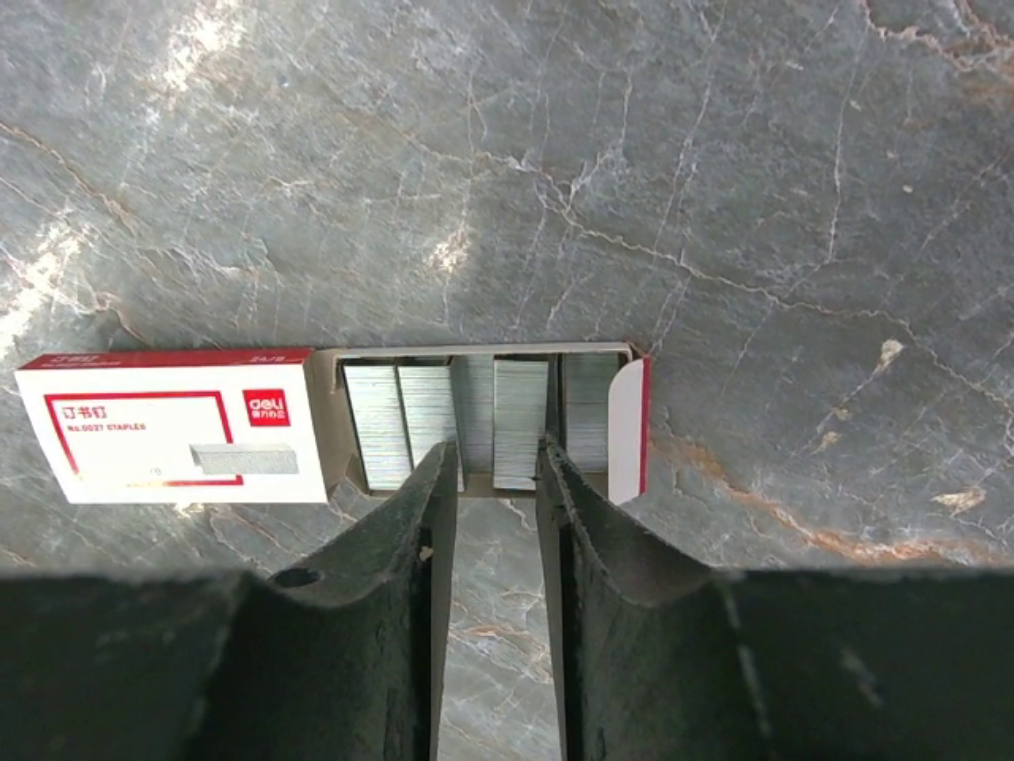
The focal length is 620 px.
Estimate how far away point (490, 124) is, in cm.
12.3
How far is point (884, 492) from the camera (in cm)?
15.3
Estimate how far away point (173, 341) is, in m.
0.156
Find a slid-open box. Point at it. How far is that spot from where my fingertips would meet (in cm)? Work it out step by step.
Where the fingertips would meet: pixel (494, 457), depth ≈ 14.9 cm
Slid-open box: pixel (230, 424), depth ≈ 14.8 cm
Ahead = object depth - fingertip depth = 14.8 - 14.9 = -0.1 cm
Right of the fingertips ≈ -6.3 cm
Down from the fingertips ≈ -0.8 cm
Straight-line distance = √(ahead² + right² + down²) = √((-0.1)² + (-6.3)² + (-0.8)²) = 6.4 cm
